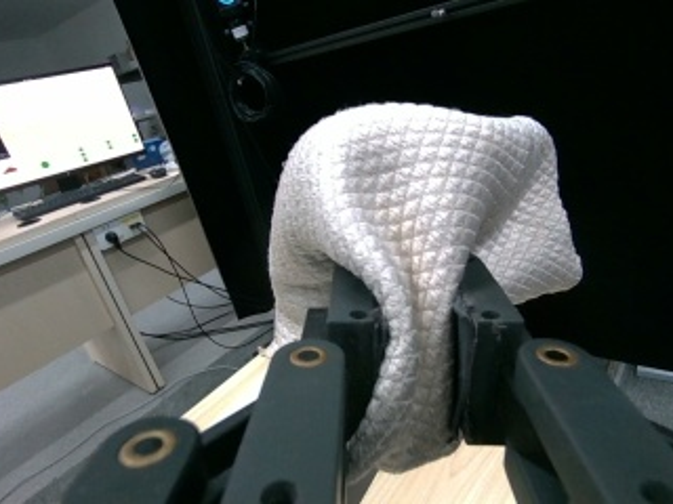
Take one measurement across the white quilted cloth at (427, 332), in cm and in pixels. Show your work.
True size ≈ 7.2 cm
Endpoints: (421, 106), (431, 459)
Size in the image = √((431 - 421)² + (459 - 106)²) = 353 px
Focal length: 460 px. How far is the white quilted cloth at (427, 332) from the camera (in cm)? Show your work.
Distance = focal length × true size / size in the image = 460 × 7.2 / 353 = 9.4 cm
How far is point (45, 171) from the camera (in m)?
1.67
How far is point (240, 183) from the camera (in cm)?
152.1
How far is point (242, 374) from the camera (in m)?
0.64
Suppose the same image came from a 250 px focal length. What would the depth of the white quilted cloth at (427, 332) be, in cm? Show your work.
Distance = focal length × true size / size in the image = 250 × 7.2 / 353 = 5.1 cm
